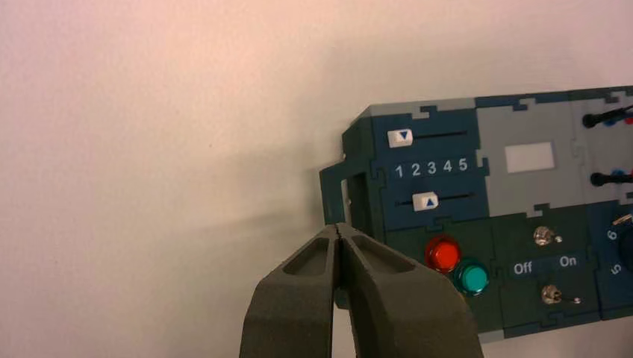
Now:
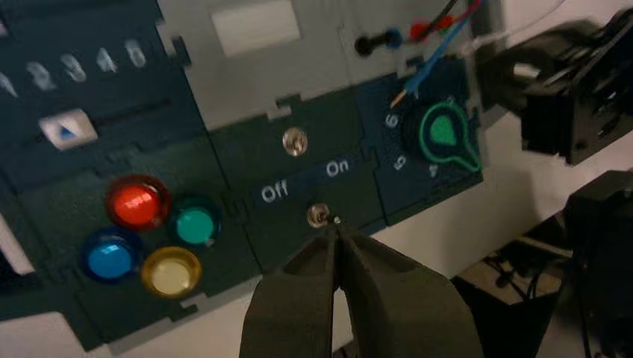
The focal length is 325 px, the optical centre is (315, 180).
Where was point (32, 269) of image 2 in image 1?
hidden
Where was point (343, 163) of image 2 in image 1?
[572, 259]
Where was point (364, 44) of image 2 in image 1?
[597, 177]
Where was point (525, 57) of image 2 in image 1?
moved
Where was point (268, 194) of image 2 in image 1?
[518, 268]
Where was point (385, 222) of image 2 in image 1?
[600, 315]
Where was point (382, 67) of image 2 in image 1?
[608, 195]
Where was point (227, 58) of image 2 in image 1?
[509, 174]
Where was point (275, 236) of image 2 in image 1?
[518, 302]
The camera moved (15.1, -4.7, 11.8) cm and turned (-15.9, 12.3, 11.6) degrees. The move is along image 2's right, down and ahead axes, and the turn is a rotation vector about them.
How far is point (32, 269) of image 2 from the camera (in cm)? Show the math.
In image 1: hidden, so can't triangulate
Depth: about 17.3 cm
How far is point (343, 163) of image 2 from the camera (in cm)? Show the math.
In image 1: (572, 259)
Lens distortion: small
With the camera's turn undone = (572, 259) rotated by (15.9, -12.3, -11.6) degrees = (473, 124)
Shift in x = 473 - 343 = 130 px
Pixels from centre = 473 - 315 = 158 px
Depth = (focal length * move right - pixels from centre * move ahead) / shift = (325 * 15.1 - 158 * 11.8) / 130 = (4907.5 - 1864.4) / 130 = 3043.1 / 130 = 23.4 cm
